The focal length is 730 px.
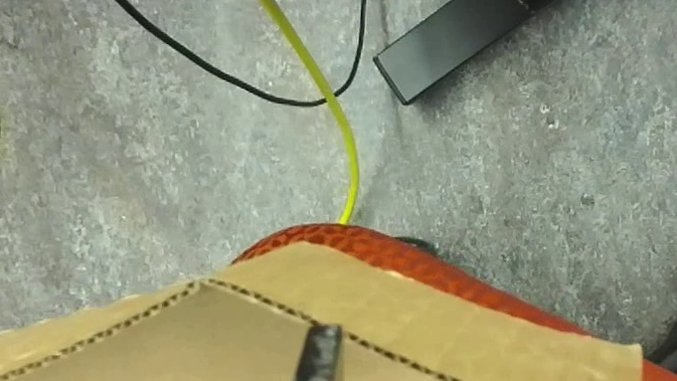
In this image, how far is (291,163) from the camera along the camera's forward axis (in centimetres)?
99.2

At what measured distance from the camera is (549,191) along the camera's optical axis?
89.9cm

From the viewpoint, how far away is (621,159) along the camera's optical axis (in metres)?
0.875

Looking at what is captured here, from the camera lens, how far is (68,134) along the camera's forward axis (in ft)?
3.552

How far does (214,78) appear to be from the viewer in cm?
101.8

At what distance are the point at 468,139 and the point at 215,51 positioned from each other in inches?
14.25

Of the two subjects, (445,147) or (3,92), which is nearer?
(445,147)

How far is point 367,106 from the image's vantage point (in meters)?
0.963

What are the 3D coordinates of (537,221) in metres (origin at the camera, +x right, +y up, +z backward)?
(0.250, -0.039, -0.901)

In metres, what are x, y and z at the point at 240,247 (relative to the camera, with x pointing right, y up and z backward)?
(-0.135, -0.079, -1.018)

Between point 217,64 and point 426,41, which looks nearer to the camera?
point 426,41

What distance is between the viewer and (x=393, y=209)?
0.954 metres

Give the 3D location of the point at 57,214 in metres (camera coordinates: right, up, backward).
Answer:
(-0.405, -0.037, -1.093)

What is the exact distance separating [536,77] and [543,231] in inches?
7.56

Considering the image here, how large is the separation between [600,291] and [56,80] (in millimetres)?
800

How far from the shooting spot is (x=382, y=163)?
0.958m

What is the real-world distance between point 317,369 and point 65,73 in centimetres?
103.7

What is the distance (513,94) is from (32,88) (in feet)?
2.221

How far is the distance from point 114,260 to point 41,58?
302mm

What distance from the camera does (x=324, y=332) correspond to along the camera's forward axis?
148mm
